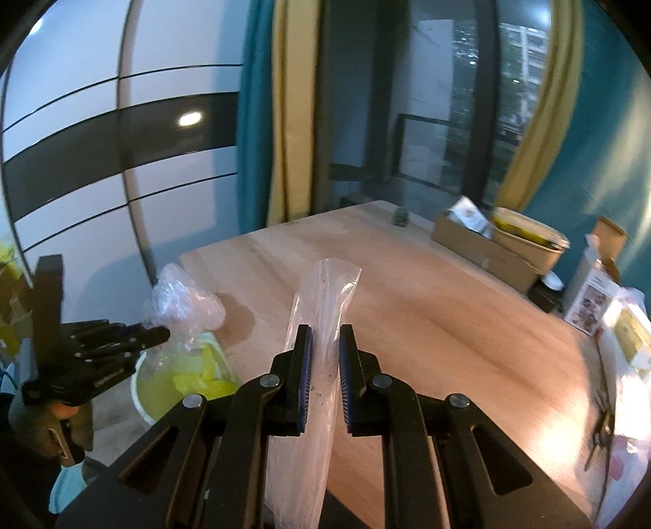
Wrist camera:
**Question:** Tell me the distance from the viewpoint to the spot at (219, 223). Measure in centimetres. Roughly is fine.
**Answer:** 103

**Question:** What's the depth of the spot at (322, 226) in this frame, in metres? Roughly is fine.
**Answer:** 0.54

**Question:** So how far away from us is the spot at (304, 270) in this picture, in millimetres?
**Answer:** 400

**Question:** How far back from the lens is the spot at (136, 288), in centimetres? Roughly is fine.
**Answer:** 85

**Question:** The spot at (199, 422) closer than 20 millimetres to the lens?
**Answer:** No.

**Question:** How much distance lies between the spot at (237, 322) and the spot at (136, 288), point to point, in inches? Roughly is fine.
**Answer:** 35

